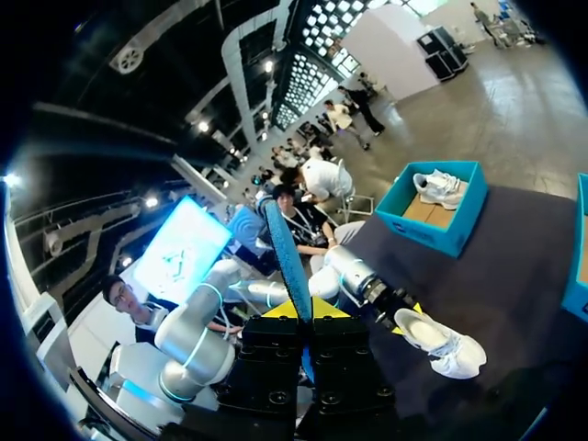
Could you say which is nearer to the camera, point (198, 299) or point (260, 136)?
point (198, 299)

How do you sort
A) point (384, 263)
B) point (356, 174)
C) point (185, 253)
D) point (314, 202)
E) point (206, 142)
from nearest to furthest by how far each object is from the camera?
point (384, 263), point (185, 253), point (314, 202), point (356, 174), point (206, 142)

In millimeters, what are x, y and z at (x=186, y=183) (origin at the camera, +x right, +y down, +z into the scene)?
(-4364, -1539, 5875)

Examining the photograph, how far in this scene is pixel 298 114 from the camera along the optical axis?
6740mm

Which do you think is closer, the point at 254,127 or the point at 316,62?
the point at 316,62

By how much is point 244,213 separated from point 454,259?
3.082 m

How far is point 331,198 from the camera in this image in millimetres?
2352

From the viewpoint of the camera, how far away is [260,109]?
6.594m

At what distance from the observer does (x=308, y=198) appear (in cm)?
244.9

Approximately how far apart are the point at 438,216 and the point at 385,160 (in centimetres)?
284.2

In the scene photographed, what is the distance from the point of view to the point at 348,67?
15.691 ft

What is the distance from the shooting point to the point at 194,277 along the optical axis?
1597mm

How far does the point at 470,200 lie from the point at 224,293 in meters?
0.852

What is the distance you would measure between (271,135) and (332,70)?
135.95 inches

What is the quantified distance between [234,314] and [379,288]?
3069 mm

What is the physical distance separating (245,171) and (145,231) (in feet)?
14.366

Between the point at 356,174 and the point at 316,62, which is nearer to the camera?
the point at 356,174

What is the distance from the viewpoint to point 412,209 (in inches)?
30.21

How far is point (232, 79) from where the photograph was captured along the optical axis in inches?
177.13

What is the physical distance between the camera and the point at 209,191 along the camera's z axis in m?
6.133

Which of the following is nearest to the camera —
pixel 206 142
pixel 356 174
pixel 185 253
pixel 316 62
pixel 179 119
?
pixel 185 253

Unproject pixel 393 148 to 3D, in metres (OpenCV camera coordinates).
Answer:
(1.598, -1.434, 3.119)

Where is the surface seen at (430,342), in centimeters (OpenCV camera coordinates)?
(27.5, 25.9, 30.8)
